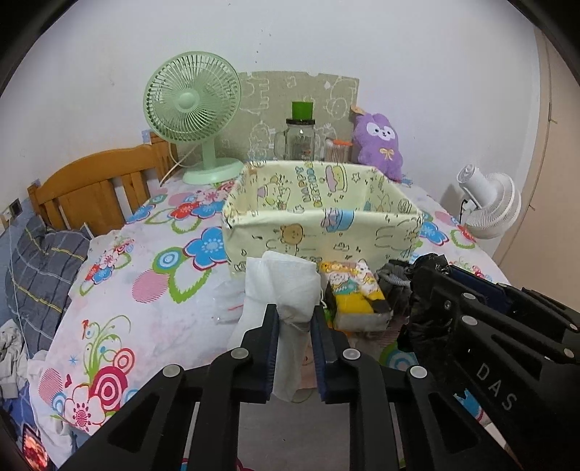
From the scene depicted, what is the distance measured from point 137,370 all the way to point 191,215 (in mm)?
287

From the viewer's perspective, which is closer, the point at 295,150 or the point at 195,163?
the point at 295,150

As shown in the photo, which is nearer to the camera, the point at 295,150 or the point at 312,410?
the point at 312,410

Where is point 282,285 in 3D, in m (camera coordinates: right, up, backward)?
(-0.006, -0.018, -0.125)

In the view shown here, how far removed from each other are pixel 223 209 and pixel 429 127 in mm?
783

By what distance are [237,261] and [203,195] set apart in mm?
296

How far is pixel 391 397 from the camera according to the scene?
0.204ft

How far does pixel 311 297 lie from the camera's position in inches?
4.65

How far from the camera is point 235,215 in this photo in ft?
0.588

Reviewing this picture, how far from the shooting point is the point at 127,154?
1.729 feet

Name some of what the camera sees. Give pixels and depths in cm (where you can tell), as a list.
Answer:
- grey plaid pillow (40, 267)
- yellow cartoon-print packet (355, 290): 17.6 cm
- wooden headboard (94, 188)
- open pale-yellow cartoon-print fabric box (326, 232): 19.4 cm
- green lid (302, 110): 45.1 cm
- rolled white cloth (278, 279): 12.8 cm

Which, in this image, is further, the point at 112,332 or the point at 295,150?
the point at 295,150

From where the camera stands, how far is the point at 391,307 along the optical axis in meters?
0.193

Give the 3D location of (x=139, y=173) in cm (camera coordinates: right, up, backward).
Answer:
(-51.2, 26.7, -58.2)

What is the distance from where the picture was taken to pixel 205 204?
0.408 metres

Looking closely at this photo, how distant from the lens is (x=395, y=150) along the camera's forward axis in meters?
0.527

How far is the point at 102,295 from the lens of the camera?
0.219 meters

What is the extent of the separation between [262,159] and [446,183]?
72.7cm
